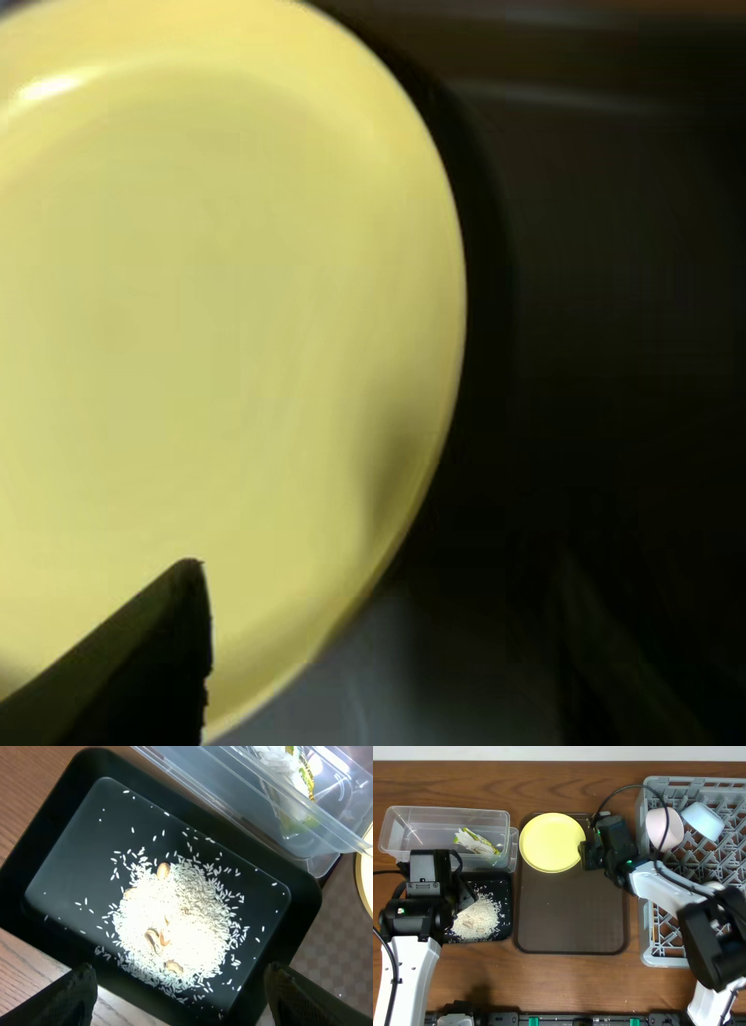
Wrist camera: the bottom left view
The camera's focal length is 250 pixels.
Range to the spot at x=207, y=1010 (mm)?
267 millimetres
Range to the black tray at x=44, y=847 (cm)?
24.8 centimetres
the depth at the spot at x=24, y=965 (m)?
0.252 metres
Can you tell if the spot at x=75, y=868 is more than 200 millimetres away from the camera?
yes
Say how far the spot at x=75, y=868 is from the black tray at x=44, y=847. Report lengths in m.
0.036 metres
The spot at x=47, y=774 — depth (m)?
0.263 metres
